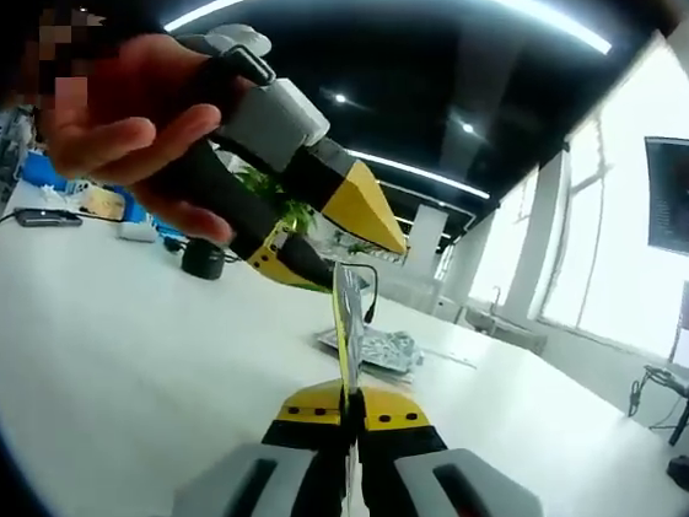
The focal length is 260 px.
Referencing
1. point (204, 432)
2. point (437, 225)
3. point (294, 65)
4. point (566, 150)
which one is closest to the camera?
point (204, 432)

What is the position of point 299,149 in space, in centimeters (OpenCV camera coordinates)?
(-1.9, -4.5, 10.0)

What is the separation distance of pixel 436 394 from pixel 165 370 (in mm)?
300

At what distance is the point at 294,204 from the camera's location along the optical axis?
2.859 ft

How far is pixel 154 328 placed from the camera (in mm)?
198

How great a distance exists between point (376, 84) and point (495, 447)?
128.09 inches

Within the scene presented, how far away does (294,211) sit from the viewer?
881mm

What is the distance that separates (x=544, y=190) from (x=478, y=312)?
1.466m

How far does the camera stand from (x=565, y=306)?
1.365m

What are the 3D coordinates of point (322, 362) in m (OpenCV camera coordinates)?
(-0.027, 0.122, 0.287)

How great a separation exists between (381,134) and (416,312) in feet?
10.968

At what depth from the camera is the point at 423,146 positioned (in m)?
3.431

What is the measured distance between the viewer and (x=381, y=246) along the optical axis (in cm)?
12.2

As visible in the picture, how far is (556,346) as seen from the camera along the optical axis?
123.0 centimetres

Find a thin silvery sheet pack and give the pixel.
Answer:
[346,326]

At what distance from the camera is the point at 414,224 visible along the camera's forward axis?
532.6 cm

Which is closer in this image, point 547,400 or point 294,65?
point 547,400

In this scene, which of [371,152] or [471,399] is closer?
[471,399]
